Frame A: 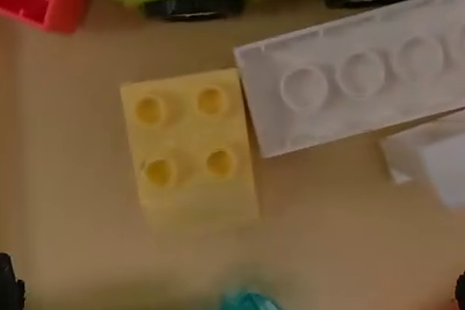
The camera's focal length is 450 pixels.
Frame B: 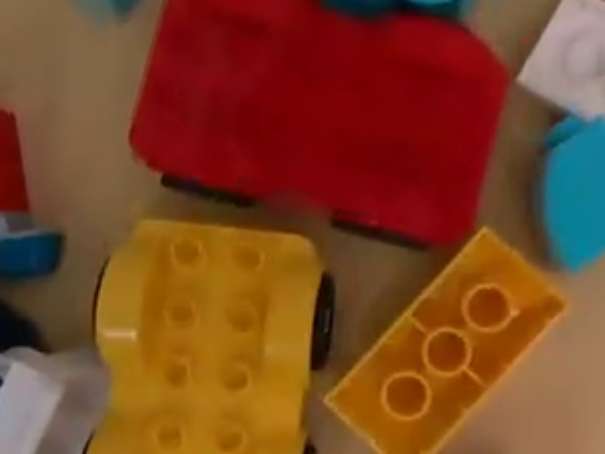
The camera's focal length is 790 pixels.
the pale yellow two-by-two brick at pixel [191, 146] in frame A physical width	0.03 meters
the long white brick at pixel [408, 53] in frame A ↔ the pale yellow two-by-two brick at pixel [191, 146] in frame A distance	0.07 meters
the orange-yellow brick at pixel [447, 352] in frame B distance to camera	0.21 meters
